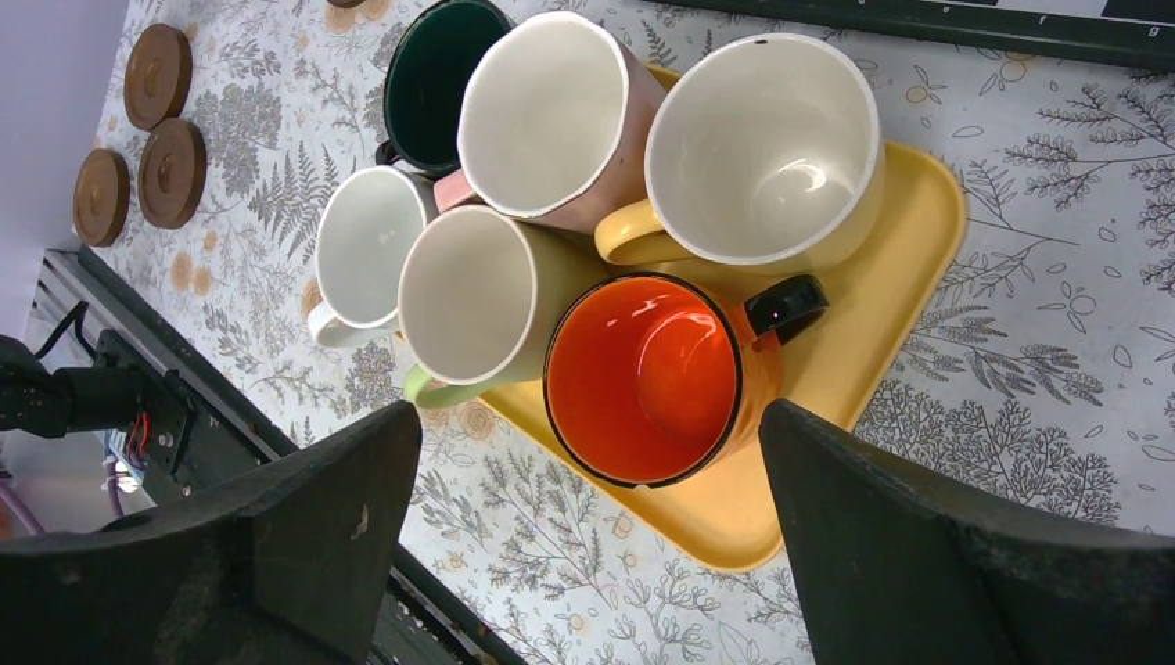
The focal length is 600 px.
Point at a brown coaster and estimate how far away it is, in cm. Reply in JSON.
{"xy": [104, 176], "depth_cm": 65.5}
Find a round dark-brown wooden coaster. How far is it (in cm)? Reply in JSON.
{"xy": [173, 162], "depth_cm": 58.7}
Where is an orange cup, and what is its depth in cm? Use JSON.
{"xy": [663, 374], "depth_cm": 31.3}
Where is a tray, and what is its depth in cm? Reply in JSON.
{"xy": [711, 513], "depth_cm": 31.1}
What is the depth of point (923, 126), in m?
0.273
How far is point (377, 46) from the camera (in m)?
0.457
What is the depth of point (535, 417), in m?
0.367
